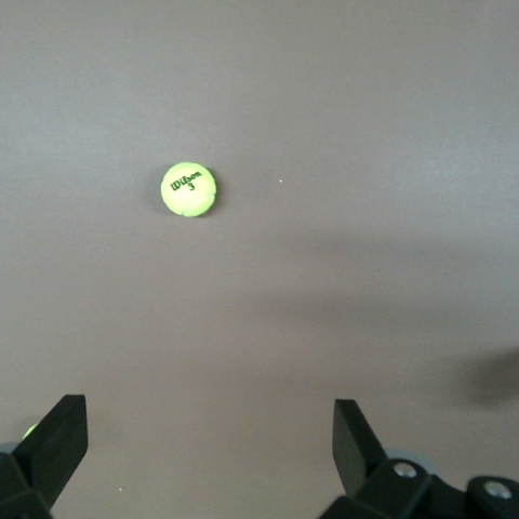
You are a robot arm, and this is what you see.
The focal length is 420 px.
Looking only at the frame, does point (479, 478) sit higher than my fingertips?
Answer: No.
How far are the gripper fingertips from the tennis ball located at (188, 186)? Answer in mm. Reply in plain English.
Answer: The straight-line distance between the gripper tips and the tennis ball located at (188, 186) is 378 mm.
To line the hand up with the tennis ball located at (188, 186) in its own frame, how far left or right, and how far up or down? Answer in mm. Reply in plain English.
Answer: To line the gripper up with the tennis ball located at (188, 186) in its own frame, it should move 48 mm left and 125 mm up.
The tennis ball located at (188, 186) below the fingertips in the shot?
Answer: No.
